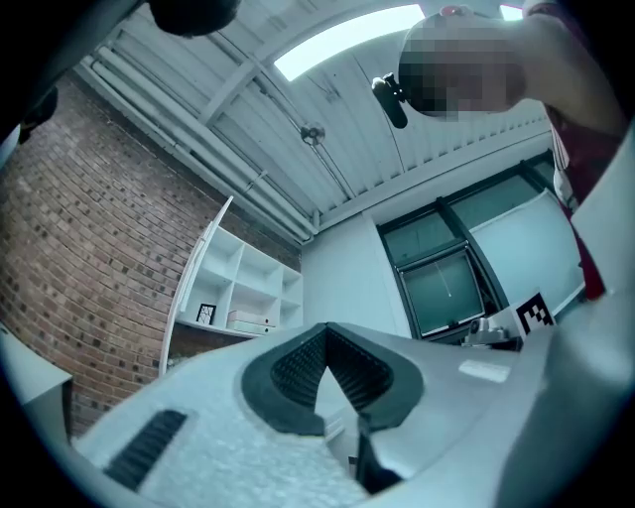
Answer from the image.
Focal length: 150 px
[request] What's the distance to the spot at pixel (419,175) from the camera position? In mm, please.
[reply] 1522 mm
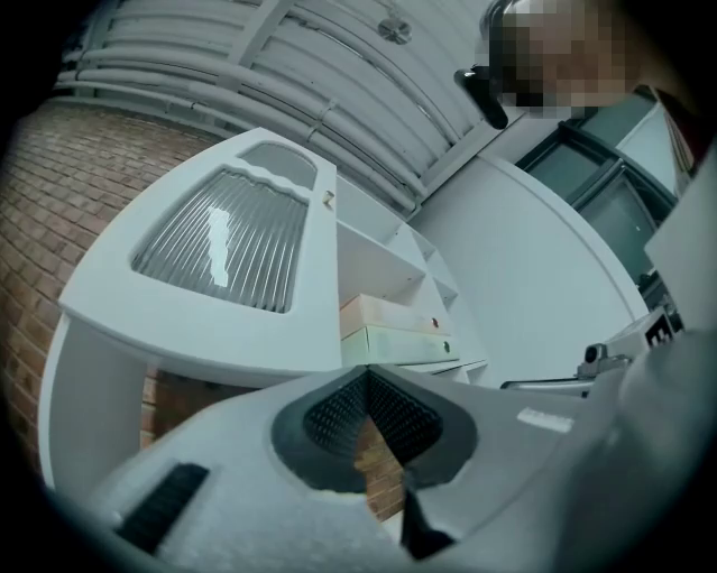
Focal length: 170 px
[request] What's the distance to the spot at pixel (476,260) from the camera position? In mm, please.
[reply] 984 mm
